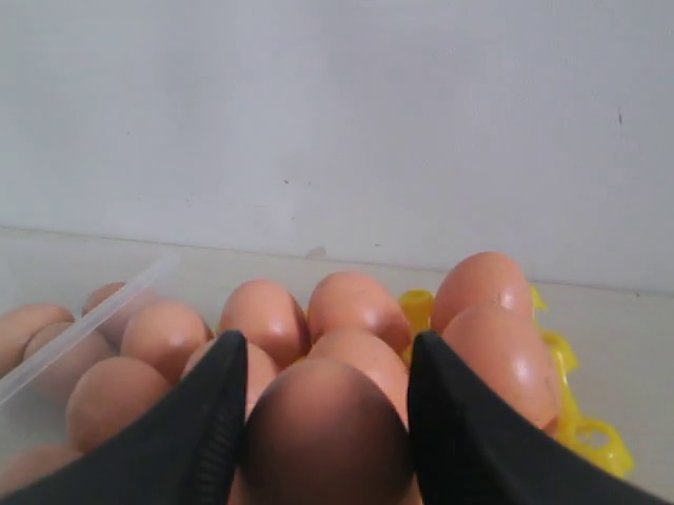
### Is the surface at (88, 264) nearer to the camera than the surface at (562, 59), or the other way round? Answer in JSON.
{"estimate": "surface at (562, 59)"}

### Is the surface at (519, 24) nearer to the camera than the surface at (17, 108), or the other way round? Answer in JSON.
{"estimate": "surface at (519, 24)"}

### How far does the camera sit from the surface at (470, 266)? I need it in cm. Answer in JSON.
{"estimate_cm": 23.9}

